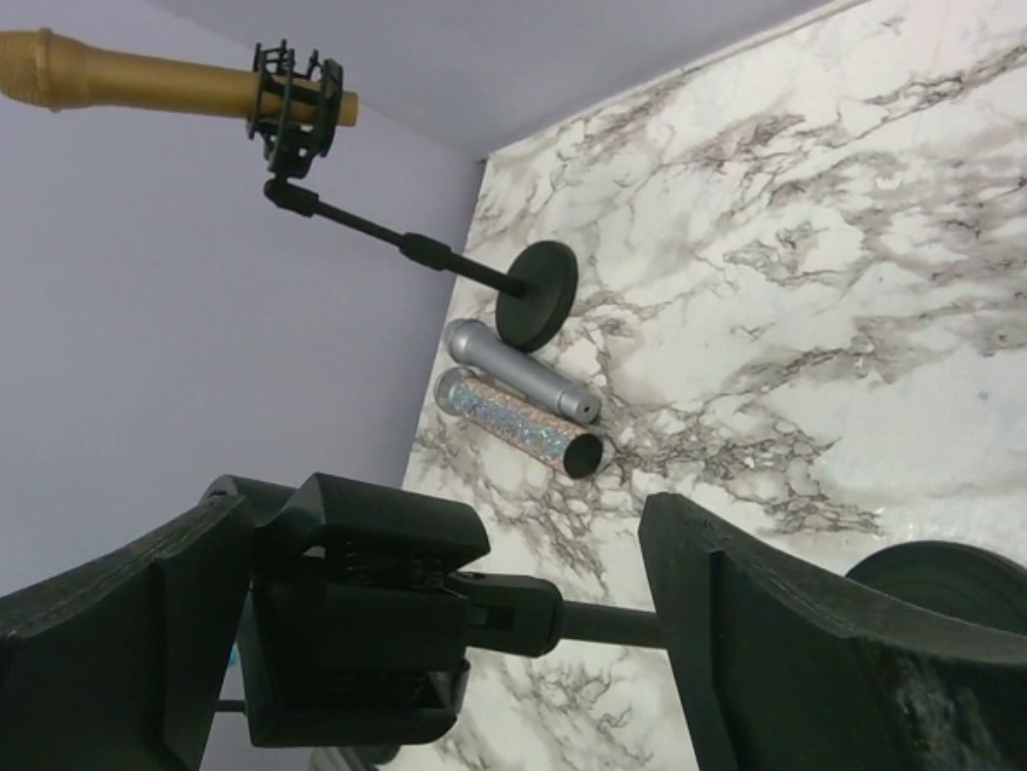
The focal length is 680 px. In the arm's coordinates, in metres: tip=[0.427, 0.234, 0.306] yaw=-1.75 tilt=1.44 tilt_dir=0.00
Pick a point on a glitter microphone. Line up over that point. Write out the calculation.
Glitter microphone: at (516, 425)
Spot straight below the gripper: (1000, 633)
Error right in the image ≈ -0.283 m
Error up in the image ≈ 0.211 m
Image right, in the arm's axes = (cos(yaw), sin(yaw)) = (cos(-1.75), sin(-1.75)) = (-0.178, -0.984)
Image up, in the arm's axes = (-sin(yaw), cos(yaw)) = (0.984, -0.178)
Move = error right · image right + error up · image up = -0.283 · (-0.178, -0.984) + 0.211 · (0.984, -0.178) = (0.258, 0.241) m
New position = tip + move = (0.427, 0.234) + (0.258, 0.241) = (0.685, 0.475) m
Length of the move = √(0.258² + 0.241²) = 0.353 m
Lined up before moving (within 0.02 m)? 0.353 ≥ 0.02, so no
